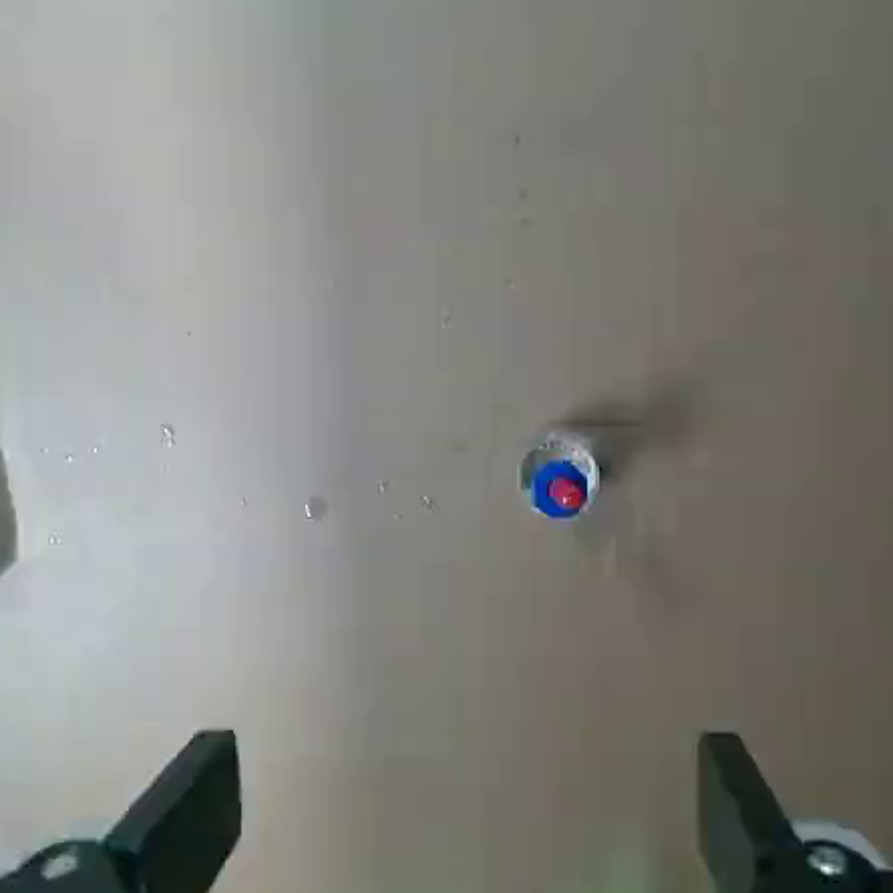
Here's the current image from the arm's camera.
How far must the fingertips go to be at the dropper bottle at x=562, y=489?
Approx. 12.7 inches
